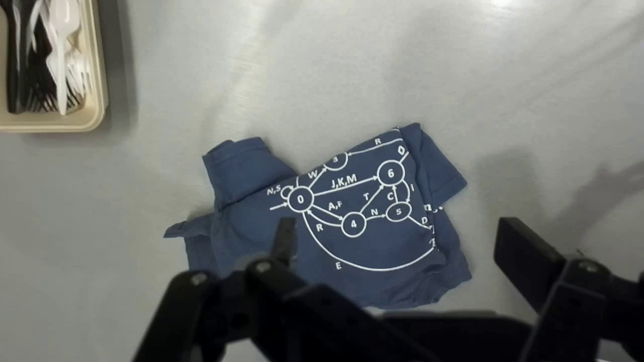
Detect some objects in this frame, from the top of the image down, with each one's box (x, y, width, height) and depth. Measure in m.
- beige plastic tray: [0, 0, 108, 133], 0.429 m
- blue t-shirt: [166, 124, 305, 185], 0.402 m

